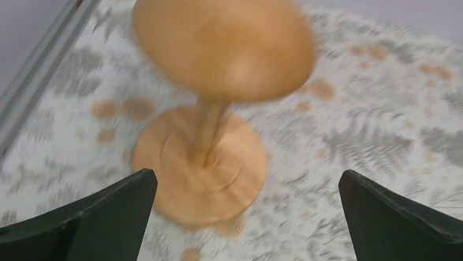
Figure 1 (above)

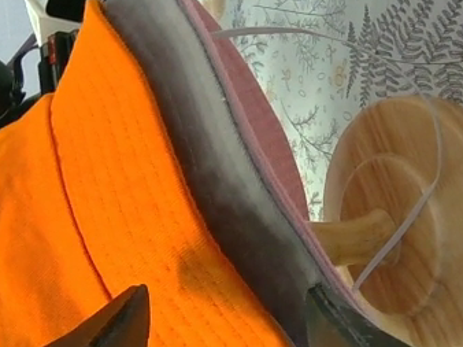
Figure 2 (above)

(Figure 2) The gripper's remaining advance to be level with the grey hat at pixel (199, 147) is 4.3 cm.
